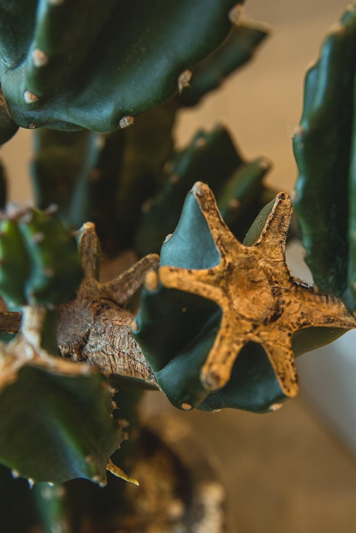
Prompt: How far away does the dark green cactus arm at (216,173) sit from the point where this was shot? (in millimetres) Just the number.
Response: 284

